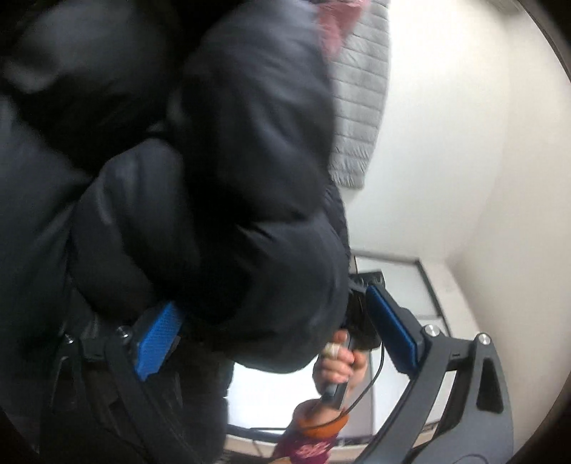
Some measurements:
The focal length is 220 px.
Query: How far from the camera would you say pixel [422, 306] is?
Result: approximately 1670 millimetres
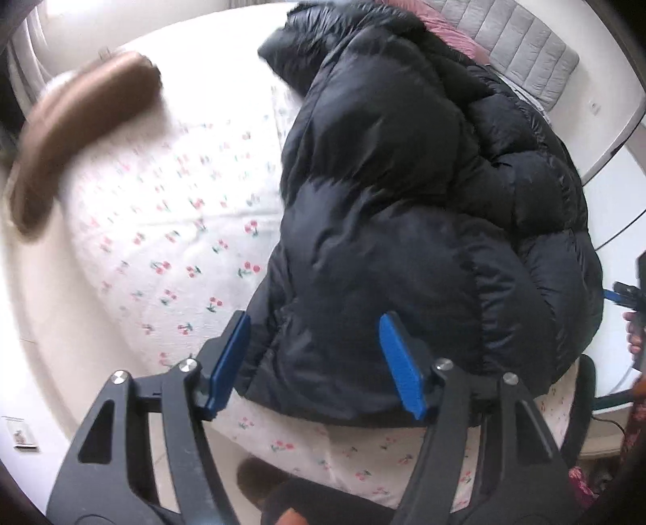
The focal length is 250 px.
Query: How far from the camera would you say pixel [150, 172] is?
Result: approximately 232 millimetres
